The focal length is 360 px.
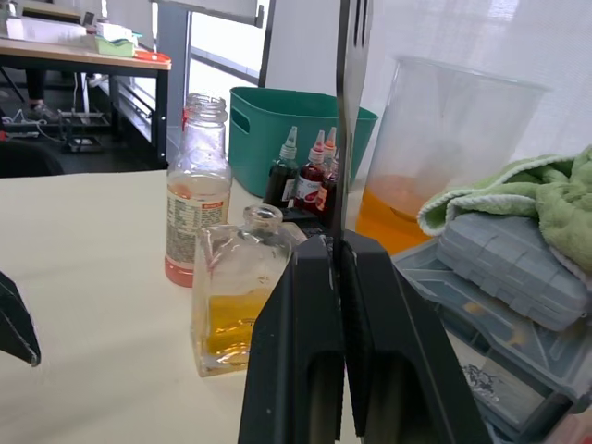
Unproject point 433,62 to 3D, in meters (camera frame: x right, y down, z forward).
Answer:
(0.156, -0.177, 0.411)

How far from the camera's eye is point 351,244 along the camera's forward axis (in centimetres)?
8.0

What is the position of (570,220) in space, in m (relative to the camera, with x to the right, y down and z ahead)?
(0.216, 0.002, 0.282)

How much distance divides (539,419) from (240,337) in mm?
222

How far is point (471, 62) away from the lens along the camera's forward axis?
2.338 feet

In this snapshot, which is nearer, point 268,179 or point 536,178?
point 536,178

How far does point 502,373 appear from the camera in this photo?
26.1 cm

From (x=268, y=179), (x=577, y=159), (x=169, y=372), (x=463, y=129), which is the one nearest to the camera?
(x=169, y=372)

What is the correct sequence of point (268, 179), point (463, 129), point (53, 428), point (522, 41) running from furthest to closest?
point (522, 41), point (268, 179), point (463, 129), point (53, 428)

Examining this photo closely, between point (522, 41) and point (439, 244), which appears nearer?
point (439, 244)

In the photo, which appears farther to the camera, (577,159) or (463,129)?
(463,129)

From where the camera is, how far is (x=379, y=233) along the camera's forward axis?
49.8 centimetres

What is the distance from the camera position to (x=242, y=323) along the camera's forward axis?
0.283 m

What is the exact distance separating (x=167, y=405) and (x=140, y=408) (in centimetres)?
1.9

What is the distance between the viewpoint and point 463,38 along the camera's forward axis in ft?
2.367

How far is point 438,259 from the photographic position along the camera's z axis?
0.355 meters

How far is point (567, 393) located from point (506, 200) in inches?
6.42

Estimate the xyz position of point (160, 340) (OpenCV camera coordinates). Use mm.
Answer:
(-119, 108, 318)

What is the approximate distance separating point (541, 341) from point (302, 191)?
0.339m

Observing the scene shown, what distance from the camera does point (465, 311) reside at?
28.1 centimetres

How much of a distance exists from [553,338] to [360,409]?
29.4 cm

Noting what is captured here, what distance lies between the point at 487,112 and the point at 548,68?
0.320 metres

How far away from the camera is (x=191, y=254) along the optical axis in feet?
1.188
